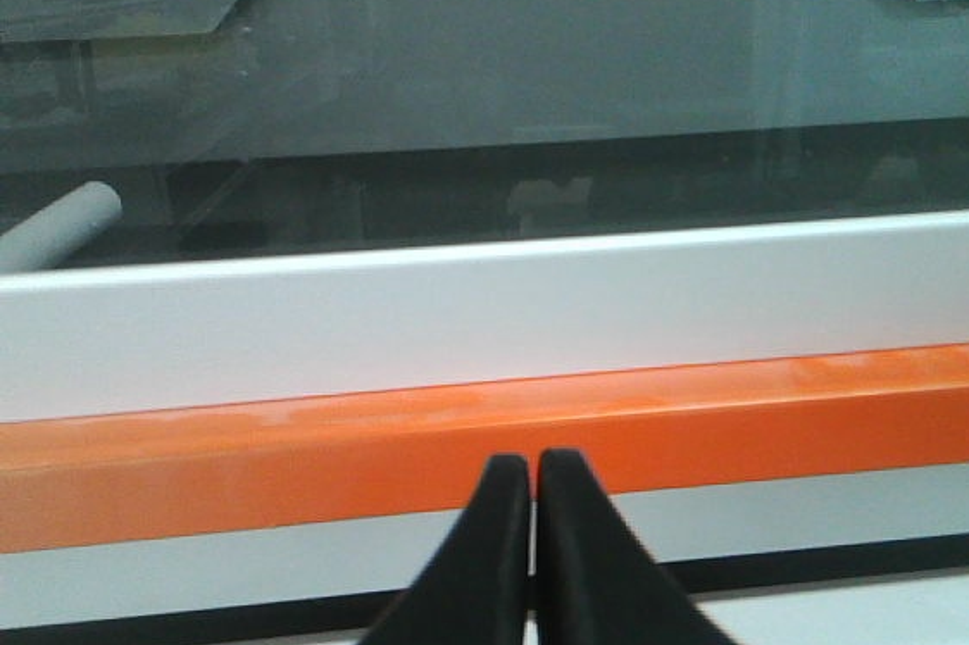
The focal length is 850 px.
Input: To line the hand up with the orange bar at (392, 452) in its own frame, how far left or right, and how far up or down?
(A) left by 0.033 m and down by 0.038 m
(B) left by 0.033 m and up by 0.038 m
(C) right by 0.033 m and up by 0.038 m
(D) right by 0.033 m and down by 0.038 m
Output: (A)
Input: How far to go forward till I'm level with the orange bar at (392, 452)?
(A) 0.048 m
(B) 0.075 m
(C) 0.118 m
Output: (B)
